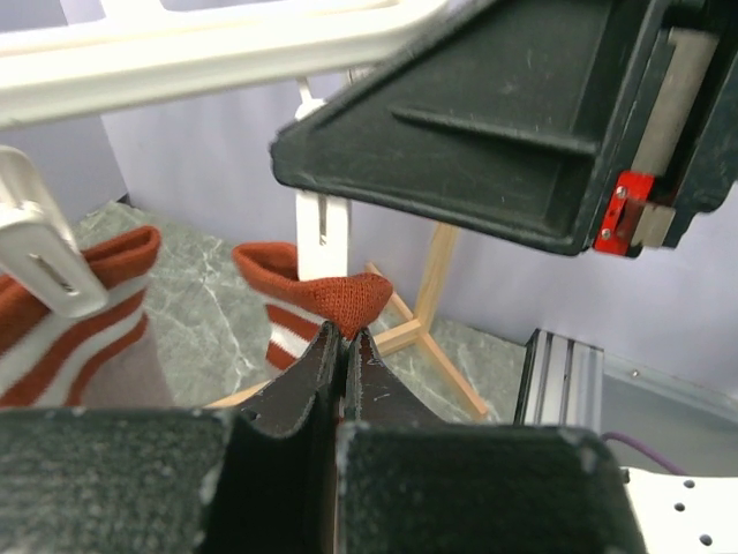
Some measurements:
Depth to point (732, 315), please. (in inches) -> 20.1 inches, roughly.
quick check: point (699, 66) or point (542, 351) closer to cam? -> Point (699, 66) is in front.
Tell me the distance from the viewpoint to point (216, 134). (in inches) -> About 24.6 inches from the camera.
Point (215, 342): how much farther than point (55, 334) in inches? -> Close to 17.6 inches.
How far off is point (699, 66) from point (495, 172) in inches? -> Straight line: 1.8 inches.
Give me the direct distance from point (55, 334) to point (215, 342). (in inches) -> roughly 18.2 inches
Straight-line distance, point (732, 315) to point (542, 351) in inches? -> Just about 8.4 inches.
